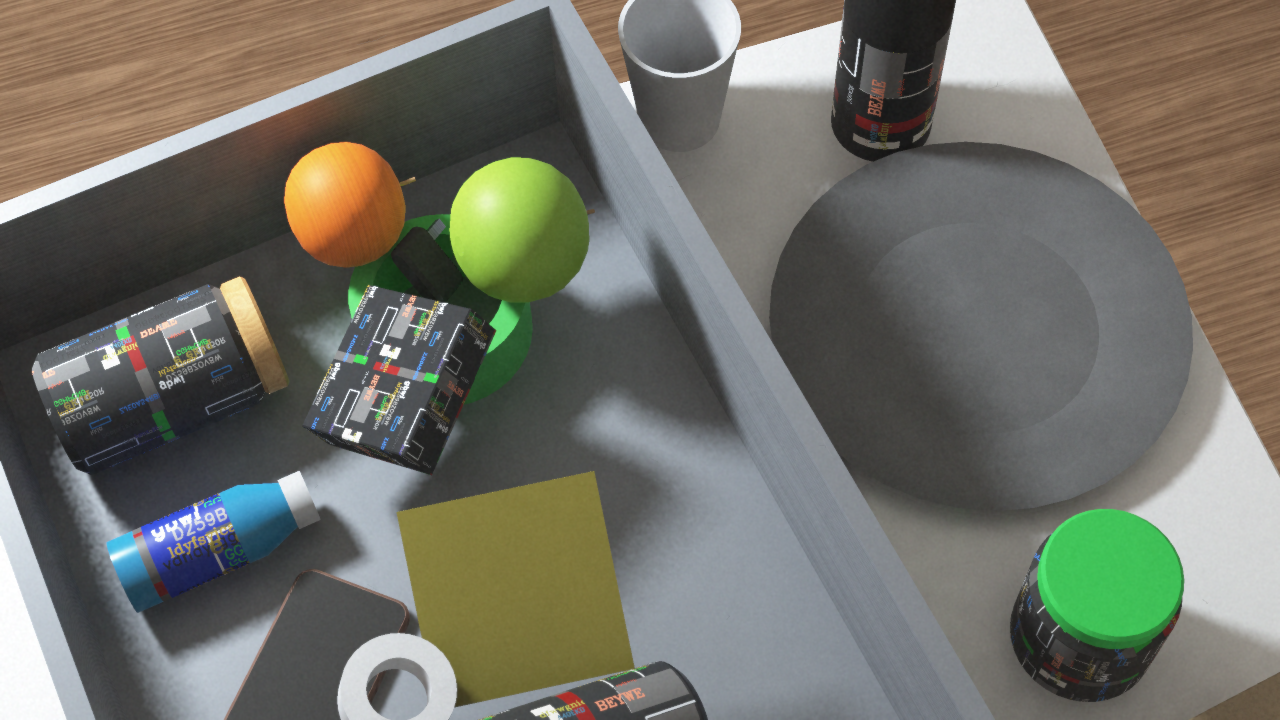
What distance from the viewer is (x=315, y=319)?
1.188 meters

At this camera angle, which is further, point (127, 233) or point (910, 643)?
point (127, 233)

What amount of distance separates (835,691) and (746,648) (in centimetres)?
5.4

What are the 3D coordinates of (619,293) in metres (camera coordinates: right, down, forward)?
(-0.012, -0.040, 1.192)

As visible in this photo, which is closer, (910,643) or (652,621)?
(910,643)

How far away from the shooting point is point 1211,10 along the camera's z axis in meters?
2.127

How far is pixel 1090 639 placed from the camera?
99.5cm

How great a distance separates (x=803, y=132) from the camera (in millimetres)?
1247

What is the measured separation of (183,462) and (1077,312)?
1.750 ft

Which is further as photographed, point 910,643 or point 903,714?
point 903,714

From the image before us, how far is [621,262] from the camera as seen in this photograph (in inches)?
47.32

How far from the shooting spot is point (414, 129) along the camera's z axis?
118.8 cm

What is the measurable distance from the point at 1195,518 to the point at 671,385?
30.8cm

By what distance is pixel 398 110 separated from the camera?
116.5 cm

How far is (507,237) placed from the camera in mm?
1071

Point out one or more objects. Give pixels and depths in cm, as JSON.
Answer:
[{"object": "plate", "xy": [982, 325], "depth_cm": 117.6}, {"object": "jar", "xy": [158, 375], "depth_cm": 109.3}]

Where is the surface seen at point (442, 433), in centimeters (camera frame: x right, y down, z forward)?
(-10.7, 4.0, 106.7)

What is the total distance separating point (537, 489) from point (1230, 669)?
0.394 metres
